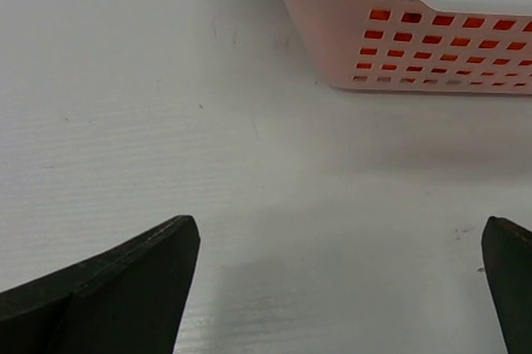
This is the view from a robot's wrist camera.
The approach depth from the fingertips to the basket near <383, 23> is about 0.058 m.
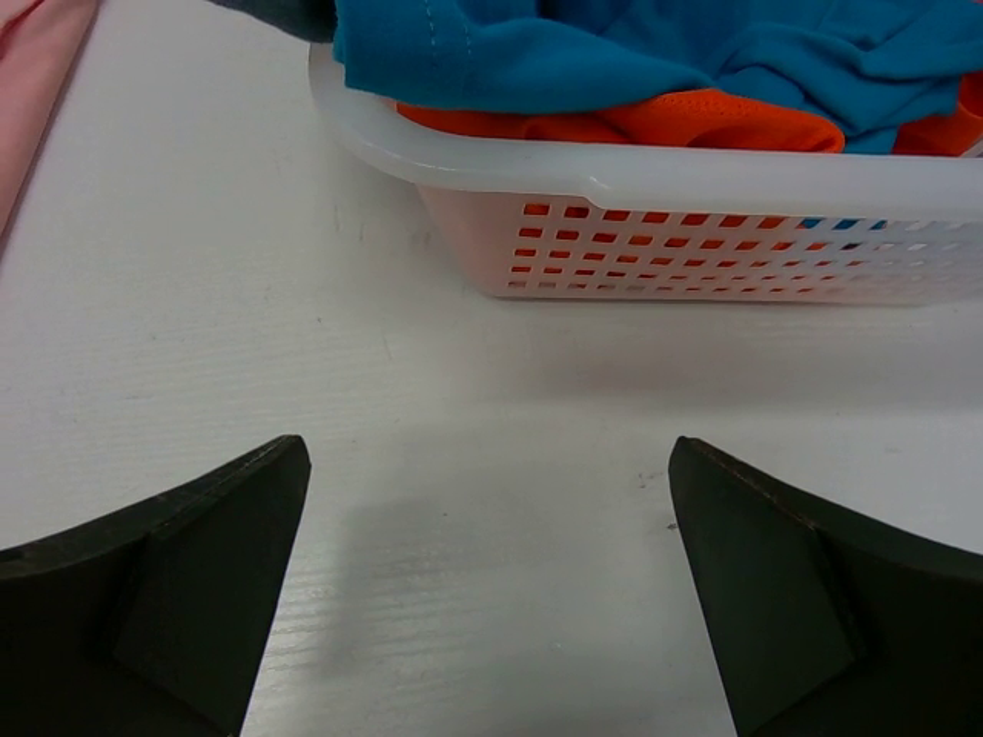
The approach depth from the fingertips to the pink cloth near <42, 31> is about 0.216 m.
